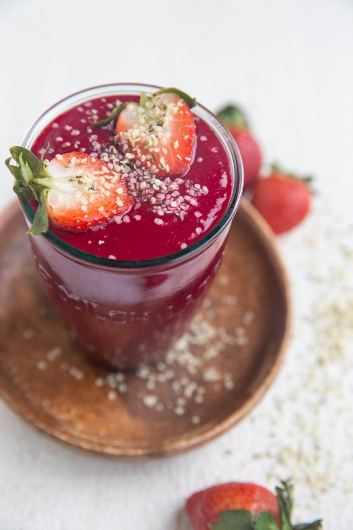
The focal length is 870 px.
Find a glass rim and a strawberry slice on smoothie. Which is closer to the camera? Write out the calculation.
Glass rim: pixel (137, 90), depth ≈ 35.0 cm
Strawberry slice on smoothie: pixel (69, 190), depth ≈ 31.0 cm
Depths: 31.0 < 35.0
Closer to the camera: strawberry slice on smoothie
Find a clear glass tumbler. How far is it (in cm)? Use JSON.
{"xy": [130, 287], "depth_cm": 32.3}
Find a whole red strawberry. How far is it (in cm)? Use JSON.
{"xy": [243, 142], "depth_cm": 45.0}
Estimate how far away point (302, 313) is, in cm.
44.5
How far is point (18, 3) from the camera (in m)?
0.52
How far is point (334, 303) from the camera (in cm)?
44.8
